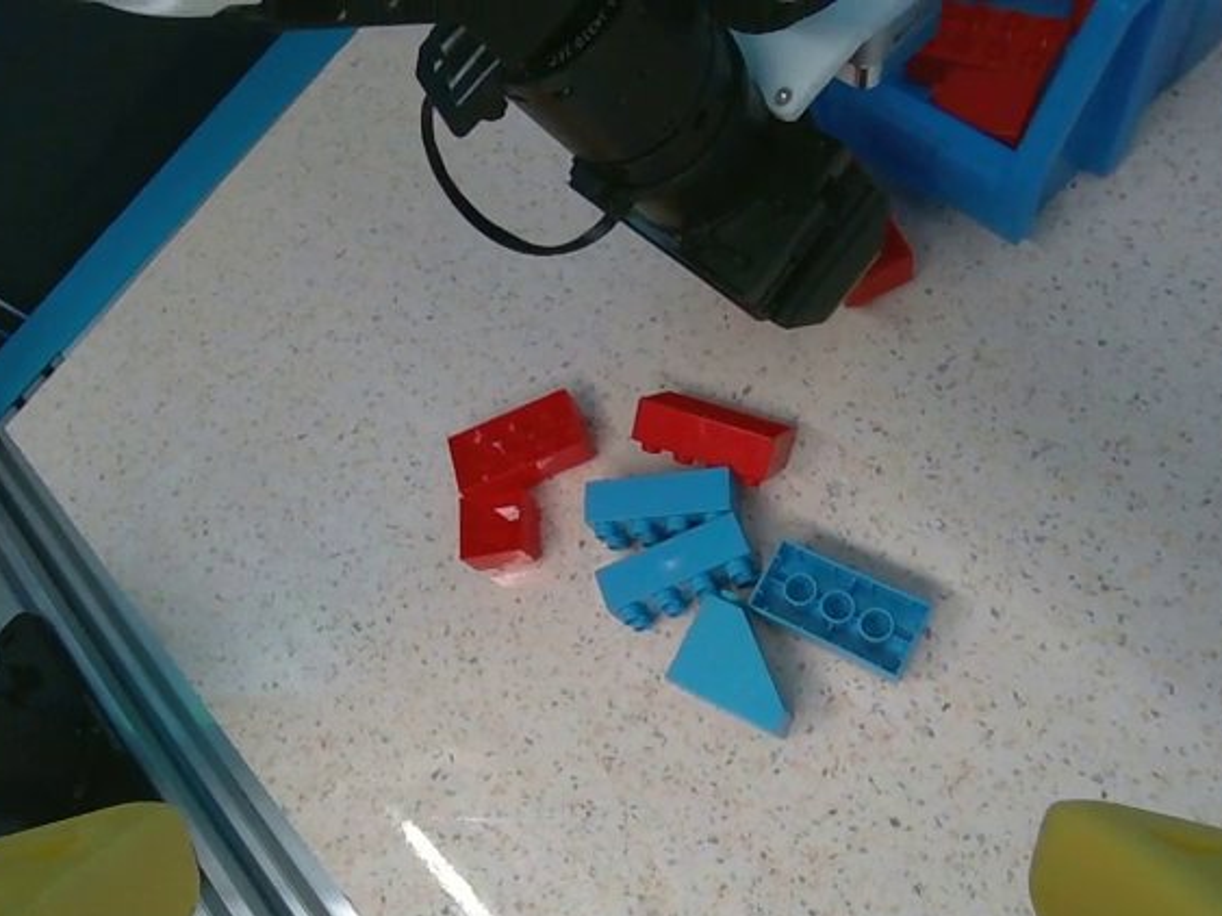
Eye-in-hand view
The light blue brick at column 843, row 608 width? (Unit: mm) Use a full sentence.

The true width of the light blue brick at column 843, row 608 is 31 mm.

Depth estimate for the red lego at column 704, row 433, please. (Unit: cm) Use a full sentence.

The red lego at column 704, row 433 sits 36.2 cm from the camera.

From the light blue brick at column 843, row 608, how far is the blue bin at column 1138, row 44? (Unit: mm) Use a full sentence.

As the crow flies, the light blue brick at column 843, row 608 to the blue bin at column 1138, row 44 is 227 mm.

